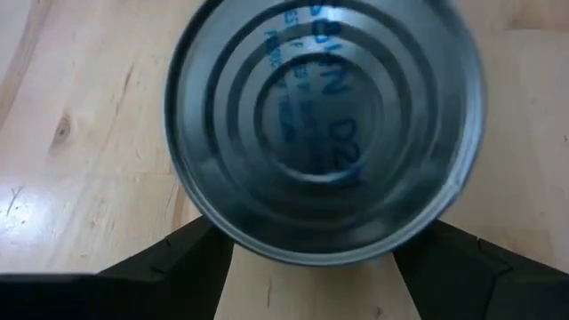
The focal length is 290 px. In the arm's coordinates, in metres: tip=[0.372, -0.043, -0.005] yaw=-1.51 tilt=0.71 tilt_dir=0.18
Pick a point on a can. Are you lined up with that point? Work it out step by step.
Can: pixel (324, 124)
Going straight down, the gripper lands at: (313, 212)
Error right in the image: about 0.004 m
Error up in the image: about 0.016 m
Image right, in the arm's axes = (cos(yaw), sin(yaw)) = (cos(-1.51), sin(-1.51)) = (0.061, -0.998)
Image up, in the arm's axes = (-sin(yaw), cos(yaw)) = (0.998, 0.061)
Move = error right * image right + error up * image up = 0.004 * (0.061, -0.998) + 0.016 * (0.998, 0.061) = (0.016, -0.003) m
Target = tip + move = (0.372, -0.043) + (0.016, -0.003) = (0.388, -0.046) m
Length of the move = sqrt(0.016^2 + (-0.003)^2) = 0.016 m
Lined up (within 0.02 m)? 0.016 < 0.02, so yes
